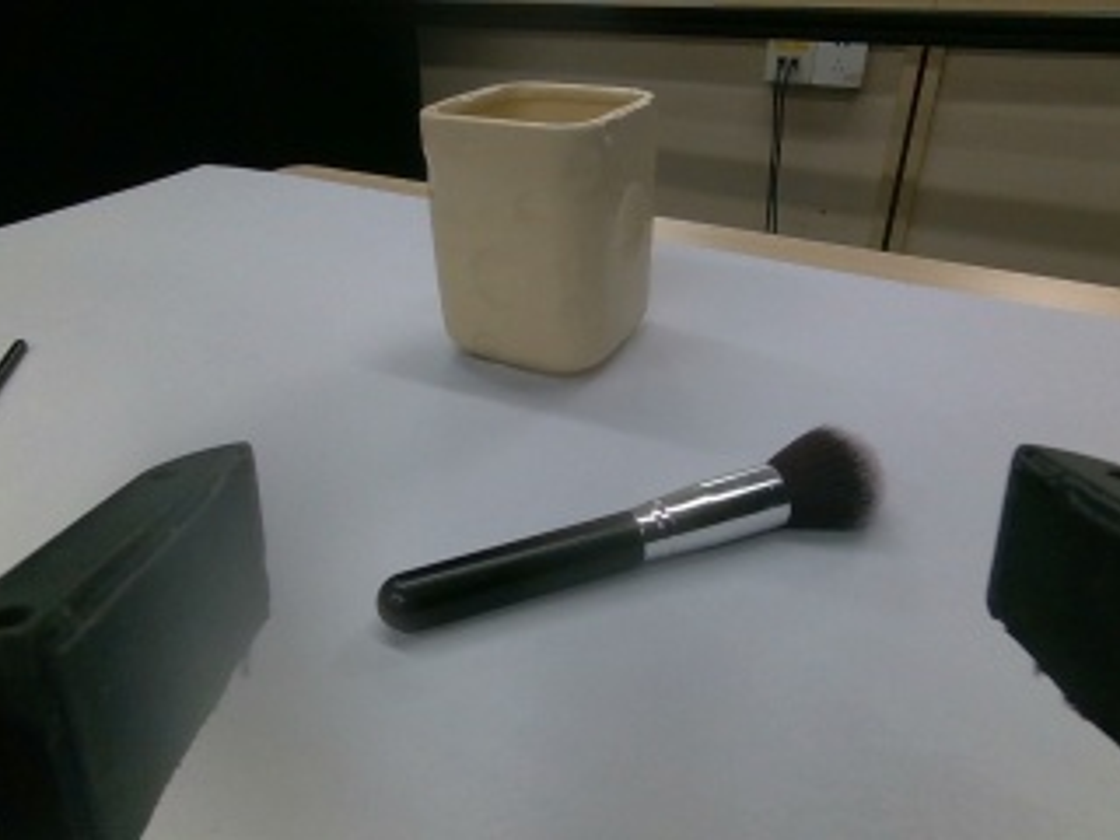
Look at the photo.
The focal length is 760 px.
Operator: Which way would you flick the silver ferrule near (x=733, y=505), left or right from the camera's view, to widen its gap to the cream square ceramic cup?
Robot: Right.
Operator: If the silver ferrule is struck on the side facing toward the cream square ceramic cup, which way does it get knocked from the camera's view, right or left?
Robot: Right.
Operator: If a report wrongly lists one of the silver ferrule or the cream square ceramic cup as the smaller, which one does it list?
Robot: The cream square ceramic cup.
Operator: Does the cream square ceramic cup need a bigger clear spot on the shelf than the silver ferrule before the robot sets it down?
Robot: Yes.
